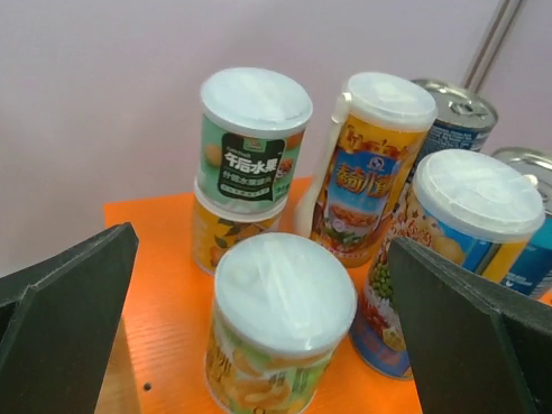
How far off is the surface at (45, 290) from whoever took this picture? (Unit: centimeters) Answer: 9.1 cm
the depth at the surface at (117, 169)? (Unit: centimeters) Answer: 65.8 cm
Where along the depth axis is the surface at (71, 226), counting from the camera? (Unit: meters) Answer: 0.687 m
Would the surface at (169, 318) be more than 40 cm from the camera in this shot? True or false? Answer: False
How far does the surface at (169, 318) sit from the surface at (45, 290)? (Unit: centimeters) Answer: 22.1 cm
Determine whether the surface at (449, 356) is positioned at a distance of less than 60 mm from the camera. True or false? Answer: False
